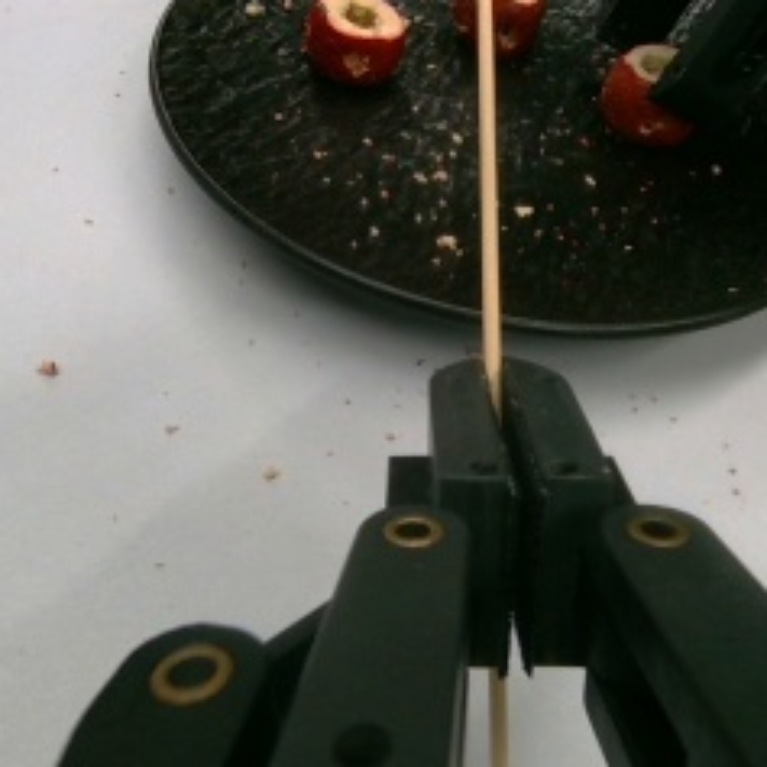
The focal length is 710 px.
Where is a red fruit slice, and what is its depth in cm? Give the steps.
Location: (357, 27)
Endpoints: (305, 37), (402, 37)
Span in pixels = 402 - 305 = 97 px
Physical span ≈ 2.8 cm
Depth = focal length · physical span / span in pixels = 710 · 2.8 / 97 = 20.5 cm
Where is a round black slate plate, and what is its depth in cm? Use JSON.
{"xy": [661, 241], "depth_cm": 18.6}
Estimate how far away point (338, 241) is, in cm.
16.2
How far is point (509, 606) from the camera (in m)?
0.08
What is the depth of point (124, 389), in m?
0.15
